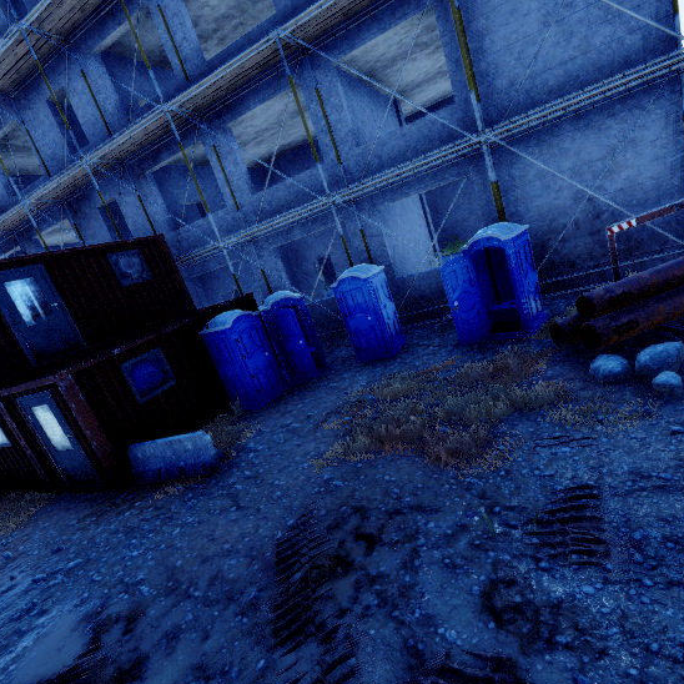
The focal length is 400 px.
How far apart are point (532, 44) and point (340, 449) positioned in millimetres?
10226

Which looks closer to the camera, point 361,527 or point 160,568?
point 361,527

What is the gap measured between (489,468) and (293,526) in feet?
8.59

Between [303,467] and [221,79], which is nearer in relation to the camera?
[303,467]

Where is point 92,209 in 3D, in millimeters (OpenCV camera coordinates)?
(-10035, -5351, 16640)

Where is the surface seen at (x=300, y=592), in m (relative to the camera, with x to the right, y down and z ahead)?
(-0.43, 2.60, 4.12)

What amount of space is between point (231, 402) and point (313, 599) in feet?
25.1

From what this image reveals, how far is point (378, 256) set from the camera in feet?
41.4

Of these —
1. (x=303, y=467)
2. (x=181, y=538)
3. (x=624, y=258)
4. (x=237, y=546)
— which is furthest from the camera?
(x=624, y=258)

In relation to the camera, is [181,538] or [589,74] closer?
[181,538]

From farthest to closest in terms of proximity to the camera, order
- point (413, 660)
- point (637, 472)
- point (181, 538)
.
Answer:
point (181, 538) → point (637, 472) → point (413, 660)

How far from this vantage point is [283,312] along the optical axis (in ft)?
33.6

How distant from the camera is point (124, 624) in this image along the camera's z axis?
4.61 meters

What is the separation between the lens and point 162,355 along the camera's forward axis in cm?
940

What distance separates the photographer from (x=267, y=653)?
360 cm

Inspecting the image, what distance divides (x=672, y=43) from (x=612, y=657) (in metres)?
11.5

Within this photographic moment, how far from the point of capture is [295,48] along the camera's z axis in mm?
10939

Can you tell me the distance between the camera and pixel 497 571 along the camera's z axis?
11.7 ft

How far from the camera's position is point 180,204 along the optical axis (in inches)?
658

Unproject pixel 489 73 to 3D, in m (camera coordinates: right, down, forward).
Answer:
(3.66, -6.62, 9.85)

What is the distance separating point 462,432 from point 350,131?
951cm

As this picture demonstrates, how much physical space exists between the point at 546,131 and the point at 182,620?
12.0 metres

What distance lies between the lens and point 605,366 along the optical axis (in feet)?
19.5
